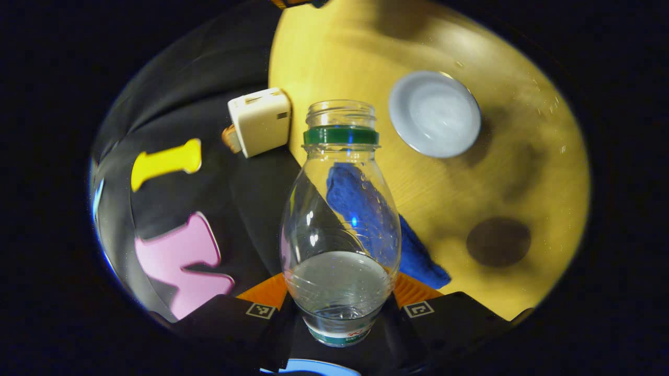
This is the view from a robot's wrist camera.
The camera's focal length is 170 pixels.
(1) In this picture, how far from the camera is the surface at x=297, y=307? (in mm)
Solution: about 78 millimetres
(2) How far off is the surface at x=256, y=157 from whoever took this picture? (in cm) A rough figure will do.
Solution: about 44 centimetres
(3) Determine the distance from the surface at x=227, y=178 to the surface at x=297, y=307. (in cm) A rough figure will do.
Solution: about 42 centimetres
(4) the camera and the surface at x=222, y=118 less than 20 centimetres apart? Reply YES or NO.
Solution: NO
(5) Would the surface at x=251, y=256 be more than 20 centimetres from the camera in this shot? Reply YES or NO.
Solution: YES
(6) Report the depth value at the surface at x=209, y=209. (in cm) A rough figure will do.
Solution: about 31 centimetres
